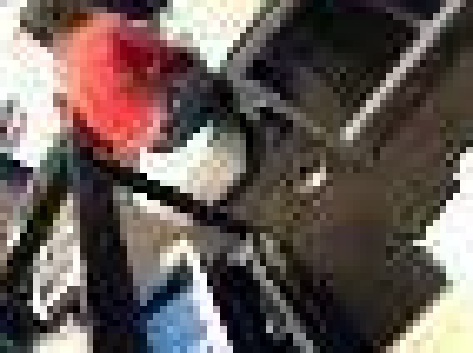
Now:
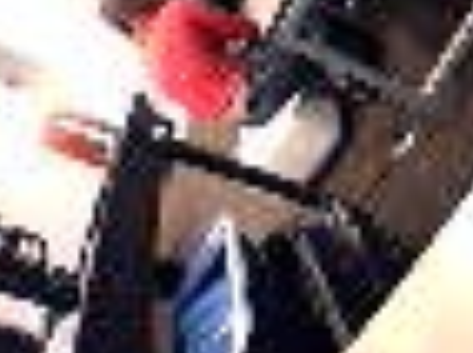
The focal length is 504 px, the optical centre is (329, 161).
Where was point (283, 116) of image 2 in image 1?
[195, 144]
